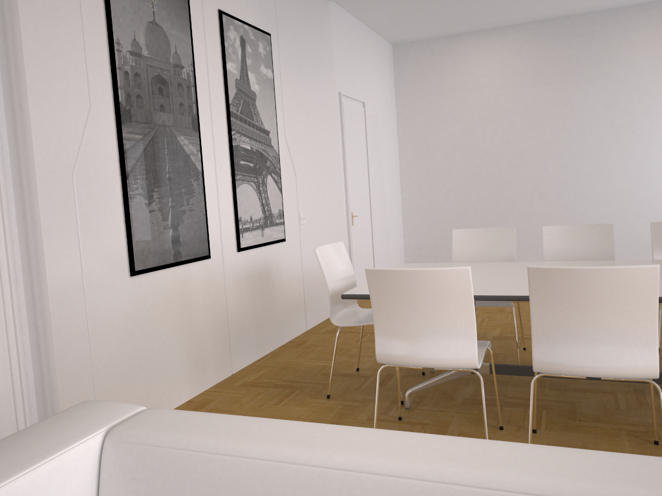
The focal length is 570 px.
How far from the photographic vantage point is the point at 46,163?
275 centimetres

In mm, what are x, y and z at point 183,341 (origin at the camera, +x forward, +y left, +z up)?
(3674, 947, -680)

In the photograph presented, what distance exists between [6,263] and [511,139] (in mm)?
7230

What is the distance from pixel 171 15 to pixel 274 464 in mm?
3358

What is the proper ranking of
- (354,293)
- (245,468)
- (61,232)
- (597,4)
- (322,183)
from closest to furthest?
(245,468)
(61,232)
(354,293)
(322,183)
(597,4)

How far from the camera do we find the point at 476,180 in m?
8.65

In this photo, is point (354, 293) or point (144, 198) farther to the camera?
point (144, 198)

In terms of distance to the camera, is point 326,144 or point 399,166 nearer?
point 326,144

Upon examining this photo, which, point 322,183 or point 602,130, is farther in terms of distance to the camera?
point 602,130

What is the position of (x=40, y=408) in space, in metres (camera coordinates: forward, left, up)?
(2.84, 1.44, -0.86)

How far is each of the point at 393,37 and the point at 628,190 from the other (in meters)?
3.97

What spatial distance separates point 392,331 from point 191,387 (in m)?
1.70

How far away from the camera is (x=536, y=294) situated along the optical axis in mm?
2363

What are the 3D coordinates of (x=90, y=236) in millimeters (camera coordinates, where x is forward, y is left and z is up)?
(2991, 1257, -4)

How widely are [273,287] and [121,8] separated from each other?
243 cm

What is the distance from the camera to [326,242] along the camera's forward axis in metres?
5.86

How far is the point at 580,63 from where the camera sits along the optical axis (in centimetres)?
795

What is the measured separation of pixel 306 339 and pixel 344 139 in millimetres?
2737

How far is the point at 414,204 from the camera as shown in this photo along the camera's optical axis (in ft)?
29.7

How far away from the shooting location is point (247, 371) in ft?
13.9

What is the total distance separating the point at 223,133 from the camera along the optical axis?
4178 millimetres

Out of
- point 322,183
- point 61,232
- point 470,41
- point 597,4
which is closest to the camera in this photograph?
point 61,232

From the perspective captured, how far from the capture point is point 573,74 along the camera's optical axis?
8.00 metres
